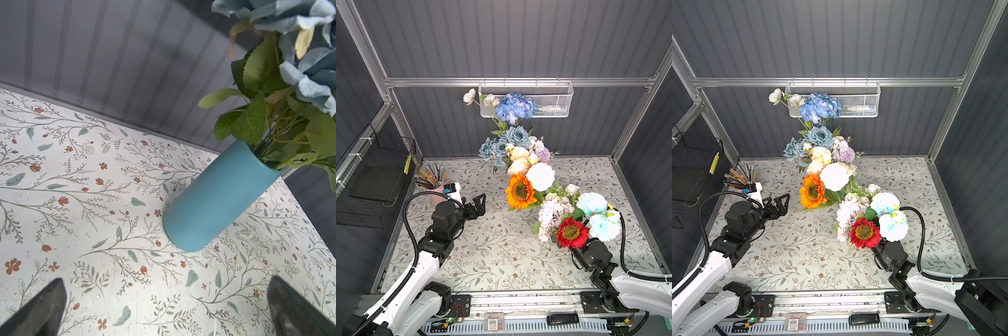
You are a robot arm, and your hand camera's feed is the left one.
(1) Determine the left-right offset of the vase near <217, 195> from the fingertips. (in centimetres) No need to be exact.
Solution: 8 centimetres to the right
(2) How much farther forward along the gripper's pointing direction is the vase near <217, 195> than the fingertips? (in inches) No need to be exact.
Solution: approx. 7 inches
